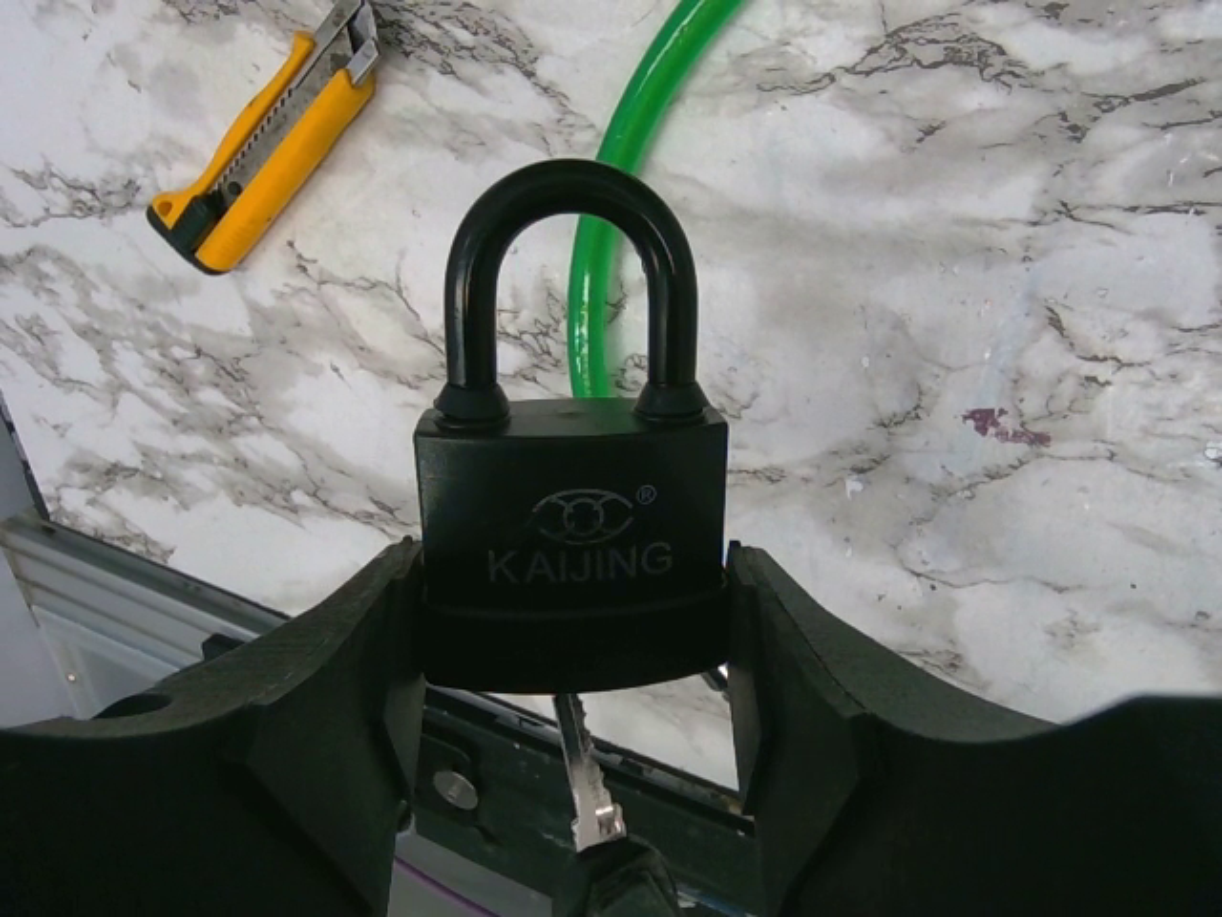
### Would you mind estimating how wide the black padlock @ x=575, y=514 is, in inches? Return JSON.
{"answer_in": 2.0}

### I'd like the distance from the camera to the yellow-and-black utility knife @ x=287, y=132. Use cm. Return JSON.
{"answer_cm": 26.4}

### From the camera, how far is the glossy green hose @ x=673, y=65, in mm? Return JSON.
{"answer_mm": 209}

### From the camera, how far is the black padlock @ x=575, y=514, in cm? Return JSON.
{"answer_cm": 12.1}

